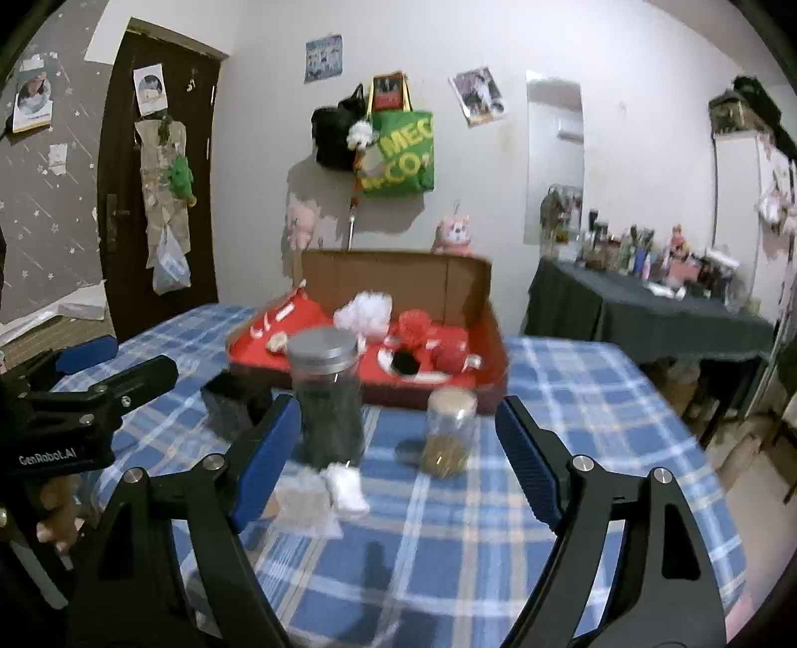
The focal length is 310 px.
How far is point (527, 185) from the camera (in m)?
1.24
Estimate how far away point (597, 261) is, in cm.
107.9
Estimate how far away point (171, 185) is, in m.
1.13
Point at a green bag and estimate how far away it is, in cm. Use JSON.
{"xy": [399, 165], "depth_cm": 112.7}
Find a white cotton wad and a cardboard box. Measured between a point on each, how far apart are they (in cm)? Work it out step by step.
White cotton wad: at (366, 316), depth ≈ 47.7 cm
Cardboard box: at (449, 286), depth ≈ 54.7 cm
Difference across the image ≈ 15.1 cm
Depth difference = 54.7 - 47.7 = 7.0 cm
Straight-line distance = sqrt(difference across the image^2 + depth difference^2) = sqrt(15.1^2 + 7.0^2) = 16.6 cm
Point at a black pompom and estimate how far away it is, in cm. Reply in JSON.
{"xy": [405, 363], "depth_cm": 41.0}
